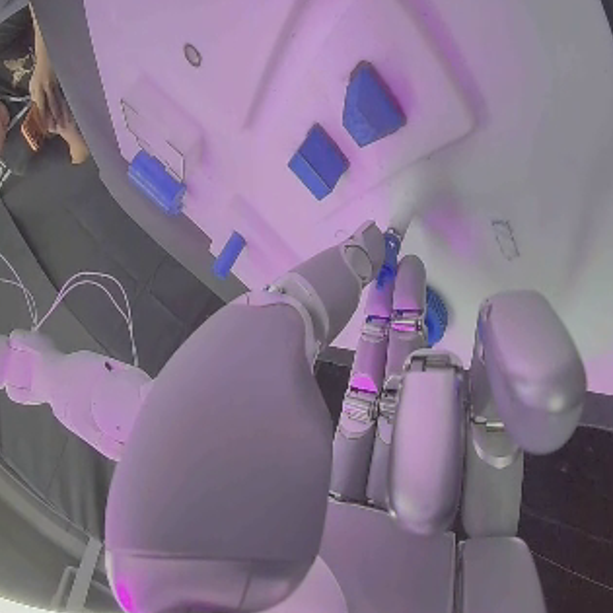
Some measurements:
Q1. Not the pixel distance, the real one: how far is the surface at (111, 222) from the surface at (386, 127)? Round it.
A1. 148 cm.

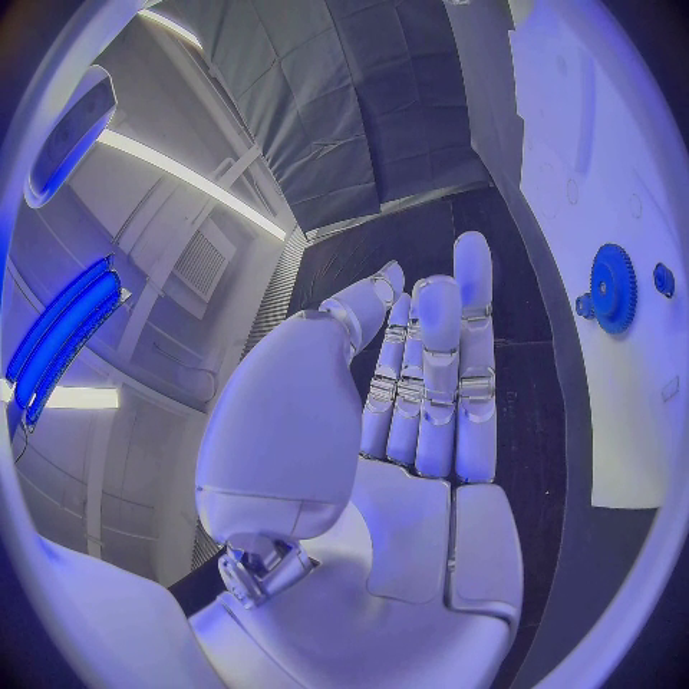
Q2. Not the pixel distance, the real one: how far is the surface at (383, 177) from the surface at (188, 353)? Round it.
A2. 173 cm.

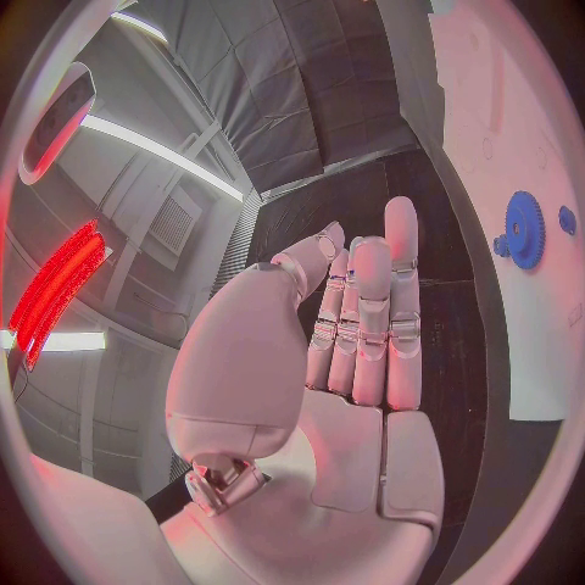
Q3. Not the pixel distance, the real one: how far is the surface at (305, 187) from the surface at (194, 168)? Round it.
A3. 101 cm.

